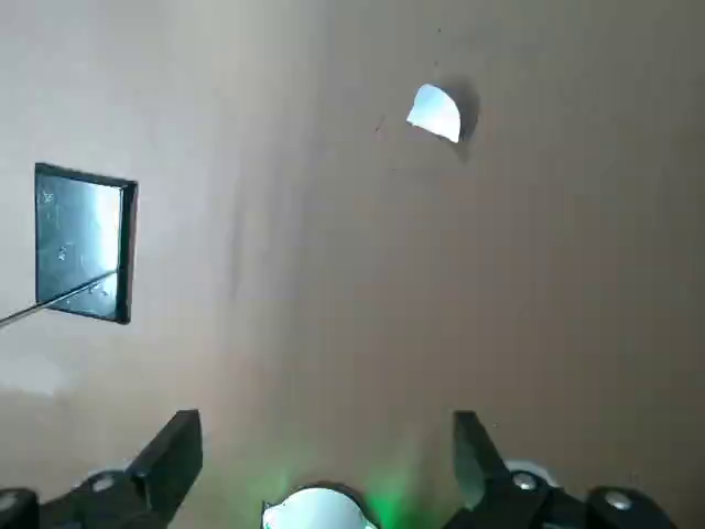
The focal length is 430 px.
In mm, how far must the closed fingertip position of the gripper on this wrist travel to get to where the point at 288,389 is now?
507

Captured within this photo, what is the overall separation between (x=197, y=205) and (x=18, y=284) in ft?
0.996

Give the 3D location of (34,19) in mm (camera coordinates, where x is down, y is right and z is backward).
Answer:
(-304, -393, -523)

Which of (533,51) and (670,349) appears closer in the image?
(533,51)

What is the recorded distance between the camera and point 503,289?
58.0 centimetres

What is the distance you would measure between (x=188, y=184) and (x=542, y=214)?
1.531 ft

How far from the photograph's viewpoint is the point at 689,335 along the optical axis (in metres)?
0.584

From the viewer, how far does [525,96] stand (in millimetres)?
517

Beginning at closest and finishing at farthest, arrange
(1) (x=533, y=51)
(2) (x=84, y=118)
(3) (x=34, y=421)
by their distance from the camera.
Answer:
(1) (x=533, y=51) < (2) (x=84, y=118) < (3) (x=34, y=421)

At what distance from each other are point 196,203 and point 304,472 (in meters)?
0.445

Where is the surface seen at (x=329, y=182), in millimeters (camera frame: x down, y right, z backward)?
(-109, -31, -556)

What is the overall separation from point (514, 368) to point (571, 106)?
356mm

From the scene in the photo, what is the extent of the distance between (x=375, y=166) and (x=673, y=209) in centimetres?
38.6

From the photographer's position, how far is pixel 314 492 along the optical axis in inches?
26.15

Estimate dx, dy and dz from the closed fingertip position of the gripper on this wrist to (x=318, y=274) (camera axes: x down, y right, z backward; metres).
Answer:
(-0.043, -0.040, -0.433)

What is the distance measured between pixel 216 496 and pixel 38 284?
428 millimetres

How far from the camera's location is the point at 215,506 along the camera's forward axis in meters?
0.703

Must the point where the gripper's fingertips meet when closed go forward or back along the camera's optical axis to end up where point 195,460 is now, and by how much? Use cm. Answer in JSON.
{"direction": "back", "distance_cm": 2.1}

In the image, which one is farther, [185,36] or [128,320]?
[128,320]

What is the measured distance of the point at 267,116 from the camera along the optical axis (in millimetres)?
539

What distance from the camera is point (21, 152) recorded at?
56.7 centimetres

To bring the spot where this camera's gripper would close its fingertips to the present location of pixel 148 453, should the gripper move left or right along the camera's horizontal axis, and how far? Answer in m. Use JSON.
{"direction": "left", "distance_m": 0.045}

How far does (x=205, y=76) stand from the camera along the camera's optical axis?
53.0 centimetres

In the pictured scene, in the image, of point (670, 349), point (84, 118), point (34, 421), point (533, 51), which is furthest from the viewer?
point (34, 421)

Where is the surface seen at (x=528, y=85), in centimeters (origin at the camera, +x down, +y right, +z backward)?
(-21.9, 21.1, -51.3)

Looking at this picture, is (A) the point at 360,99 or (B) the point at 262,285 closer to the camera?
(A) the point at 360,99

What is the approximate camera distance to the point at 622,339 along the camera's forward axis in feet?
1.937
